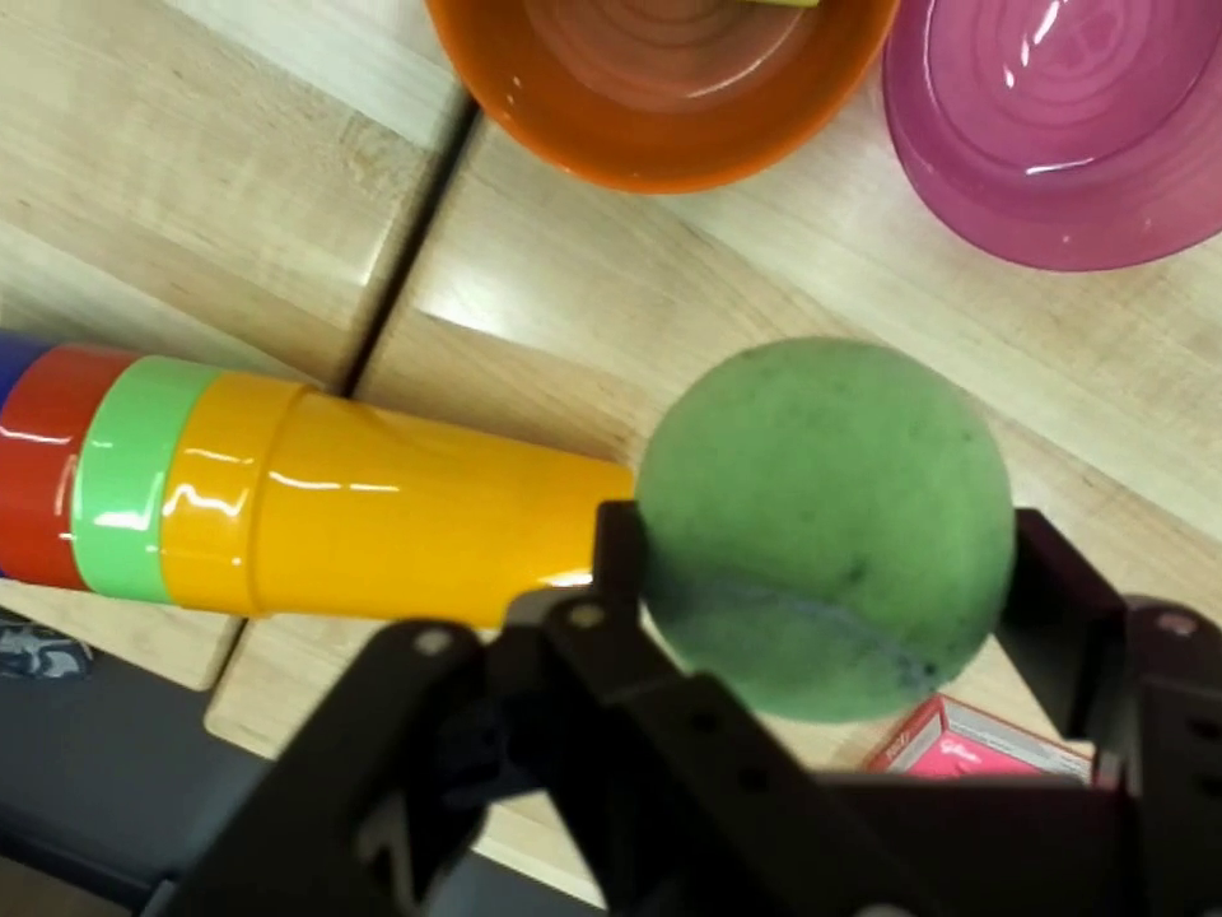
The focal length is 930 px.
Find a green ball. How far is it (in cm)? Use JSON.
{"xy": [826, 504], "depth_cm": 12.6}
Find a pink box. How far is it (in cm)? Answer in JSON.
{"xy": [974, 754], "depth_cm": 39.4}
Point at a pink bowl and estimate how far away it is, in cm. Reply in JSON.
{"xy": [1076, 218], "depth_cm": 27.6}
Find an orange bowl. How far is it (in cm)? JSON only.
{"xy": [668, 139], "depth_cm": 26.8}
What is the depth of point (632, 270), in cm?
32.9
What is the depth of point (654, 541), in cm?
14.1
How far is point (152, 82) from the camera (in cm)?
31.5
